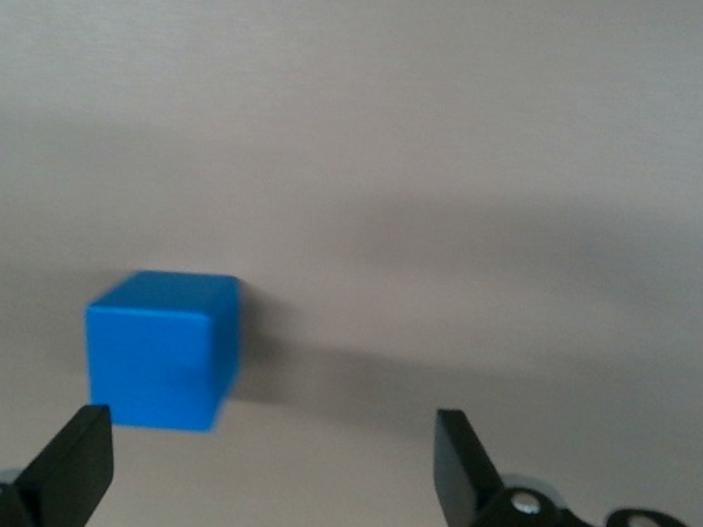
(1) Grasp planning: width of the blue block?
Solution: 0.066 metres
